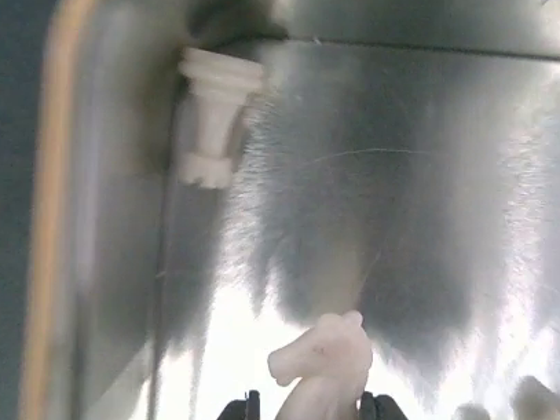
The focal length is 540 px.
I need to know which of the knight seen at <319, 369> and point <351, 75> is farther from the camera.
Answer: Point <351, 75>
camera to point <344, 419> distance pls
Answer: Around 89 millimeters
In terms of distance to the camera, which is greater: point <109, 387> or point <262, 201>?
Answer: Point <262, 201>
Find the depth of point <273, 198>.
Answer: Around 125 millimeters
